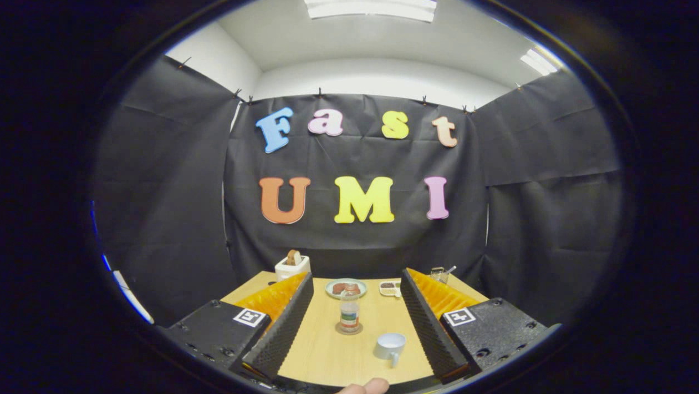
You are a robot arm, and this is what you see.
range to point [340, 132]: 43.8 inches
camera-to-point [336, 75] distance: 51.0 inches
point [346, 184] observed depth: 41.8 inches
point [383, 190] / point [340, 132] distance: 20.0 inches
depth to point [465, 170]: 43.4 inches
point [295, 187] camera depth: 41.0 inches
